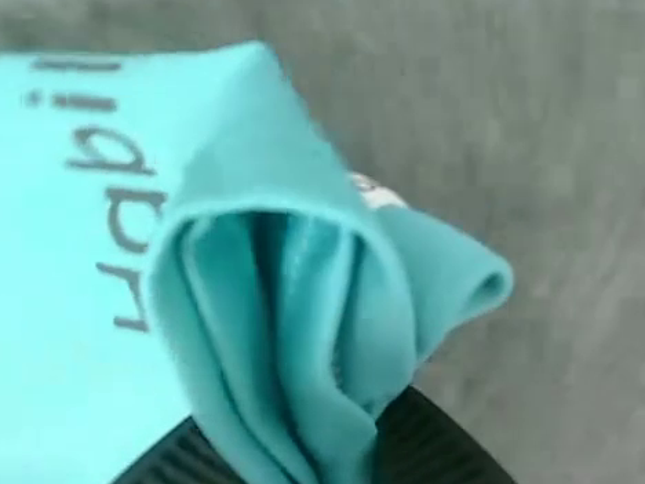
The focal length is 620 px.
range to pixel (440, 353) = 0.168 m.
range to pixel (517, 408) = 0.172 m.
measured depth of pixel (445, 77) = 0.147 m.
